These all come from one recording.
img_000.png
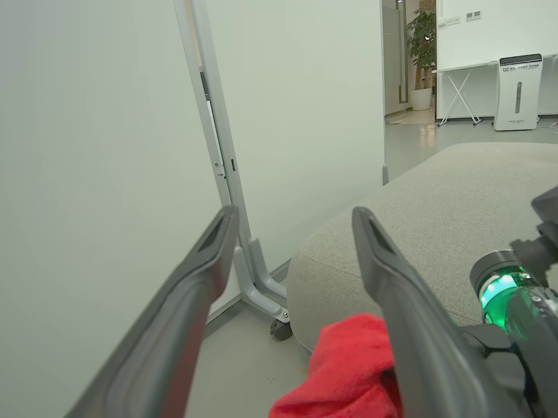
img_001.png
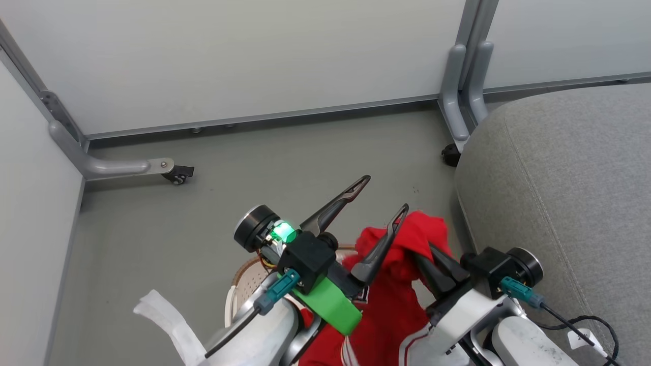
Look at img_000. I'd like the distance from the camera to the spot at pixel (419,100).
4.06 metres.

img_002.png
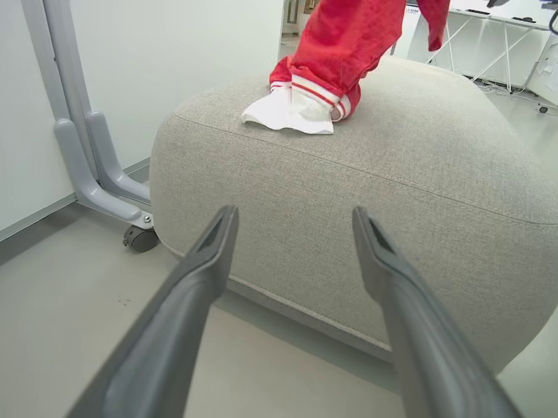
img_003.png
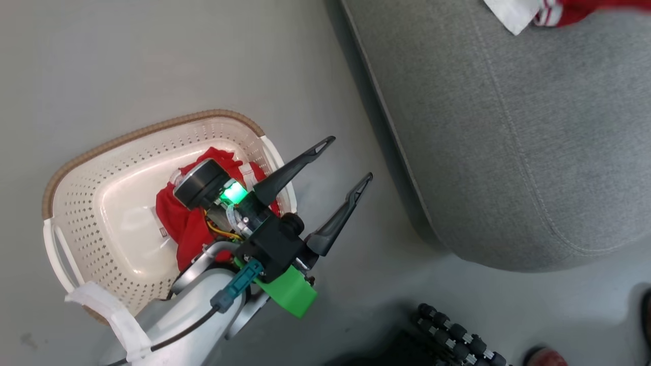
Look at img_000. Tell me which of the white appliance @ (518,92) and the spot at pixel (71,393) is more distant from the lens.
The white appliance @ (518,92).

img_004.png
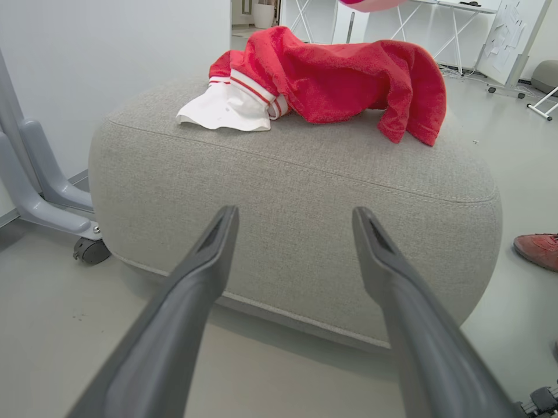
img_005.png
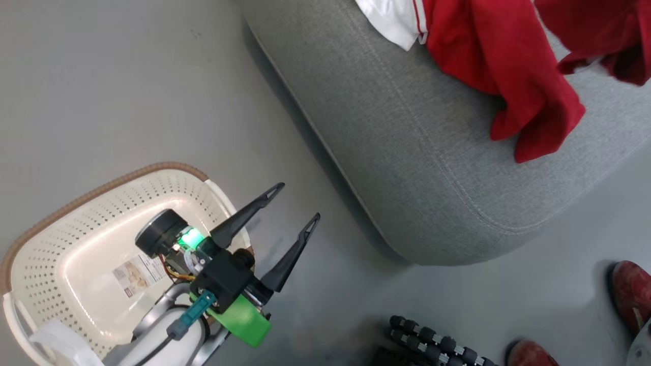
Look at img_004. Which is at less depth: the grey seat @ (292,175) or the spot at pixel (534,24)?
The grey seat @ (292,175).

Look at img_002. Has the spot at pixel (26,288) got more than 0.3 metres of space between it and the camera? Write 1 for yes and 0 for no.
1

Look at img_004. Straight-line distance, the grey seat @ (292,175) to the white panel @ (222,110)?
0.12 metres.

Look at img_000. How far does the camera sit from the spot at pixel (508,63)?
2.41 metres.

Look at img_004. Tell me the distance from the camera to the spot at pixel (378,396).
0.42 metres.

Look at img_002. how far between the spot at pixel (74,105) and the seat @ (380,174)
0.59 metres.

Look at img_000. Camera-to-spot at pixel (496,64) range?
2.51 metres.

